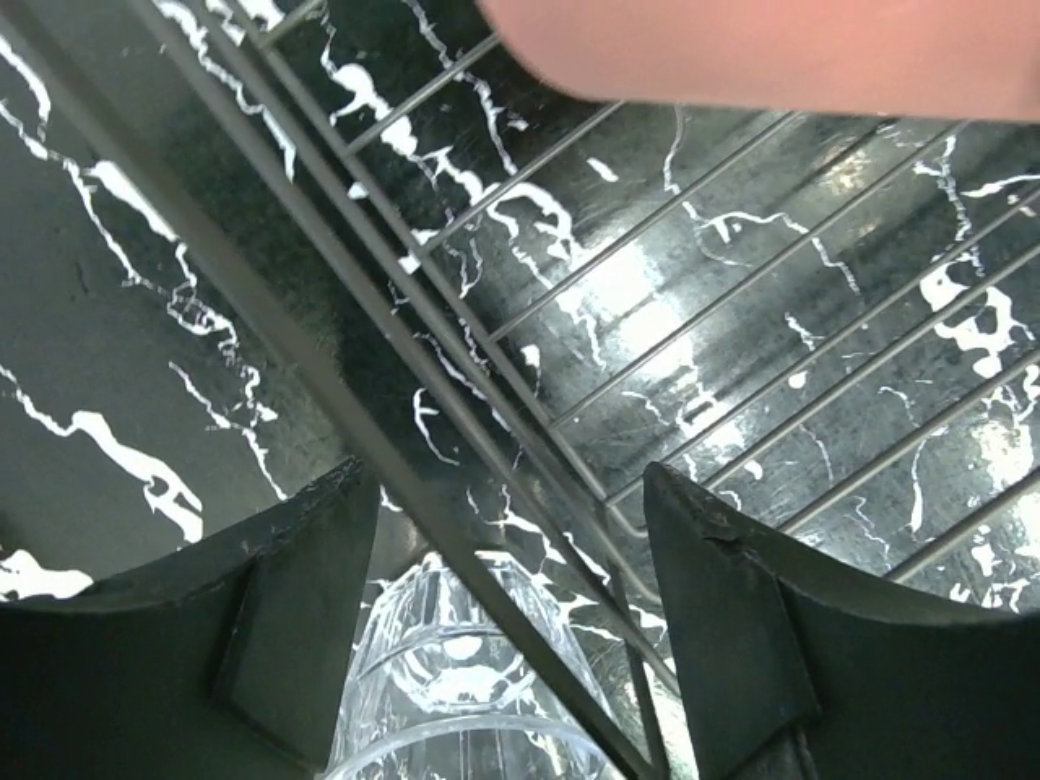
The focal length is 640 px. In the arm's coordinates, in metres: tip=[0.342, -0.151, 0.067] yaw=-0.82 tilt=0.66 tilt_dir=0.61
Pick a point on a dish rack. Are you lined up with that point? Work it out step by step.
Dish rack: pixel (478, 356)
Where the gripper would land if lowered vertically: (496, 418)
Error right in the image ~ -0.006 m
Error up in the image ~ 0.020 m
Image right, in the arm's axes = (cos(yaw), sin(yaw)) = (cos(-0.82), sin(-0.82)) = (0.682, -0.731)
Image up, in the arm's axes = (-sin(yaw), cos(yaw)) = (0.731, 0.682)
Move = error right * image right + error up * image up = -0.006 * (0.682, -0.731) + 0.020 * (0.731, 0.682) = (0.011, 0.018) m
New position = tip + move = (0.342, -0.151) + (0.011, 0.018) = (0.353, -0.133) m
Length of the move = sqrt(0.011**2 + 0.018**2) = 0.021 m
Lined up (within 0.02 m)? 0.021 >= 0.02, so no
